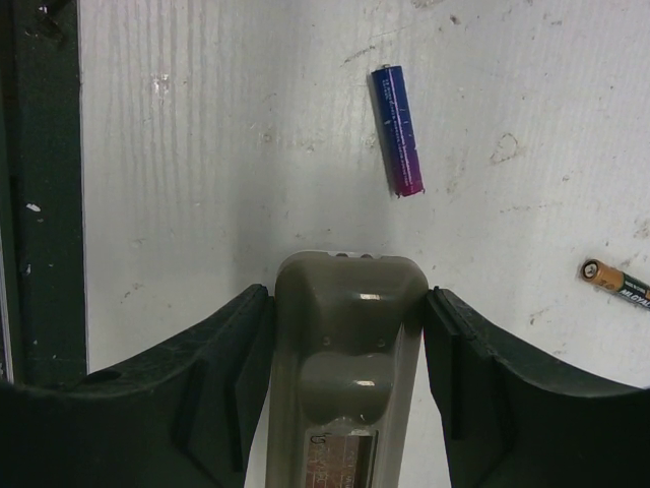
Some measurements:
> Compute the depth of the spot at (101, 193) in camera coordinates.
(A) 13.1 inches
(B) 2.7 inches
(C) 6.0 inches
C
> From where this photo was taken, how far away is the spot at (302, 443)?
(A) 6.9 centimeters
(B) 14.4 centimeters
B
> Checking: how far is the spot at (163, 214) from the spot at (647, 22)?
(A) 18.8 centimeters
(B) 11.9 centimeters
A
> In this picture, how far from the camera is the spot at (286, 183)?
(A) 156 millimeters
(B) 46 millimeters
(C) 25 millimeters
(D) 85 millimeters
A
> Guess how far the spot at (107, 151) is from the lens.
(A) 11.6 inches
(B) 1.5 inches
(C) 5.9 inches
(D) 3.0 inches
C
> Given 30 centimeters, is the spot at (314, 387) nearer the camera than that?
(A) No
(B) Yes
B
